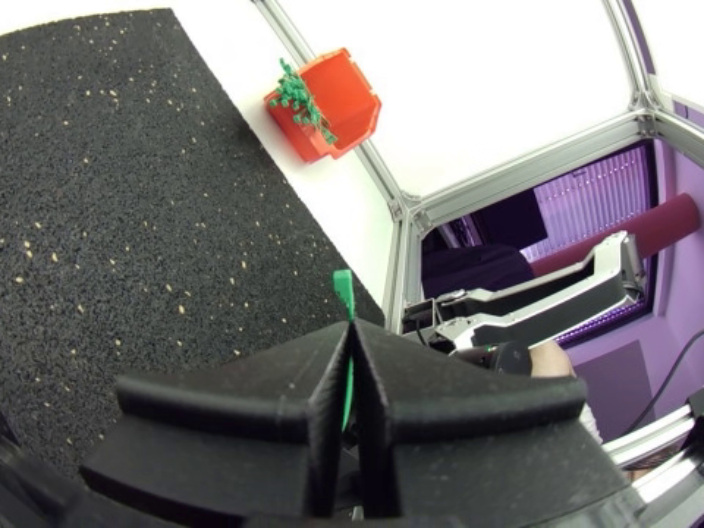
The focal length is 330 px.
**What's the z-distance of point (201, 37) from the camera? Round it.**
~36cm

**Check which of point (449, 145) and point (596, 242) is farther from the camera.**
point (596, 242)

**What is the direct line distance between point (518, 33) and point (87, 189)? Round it.**
~80cm

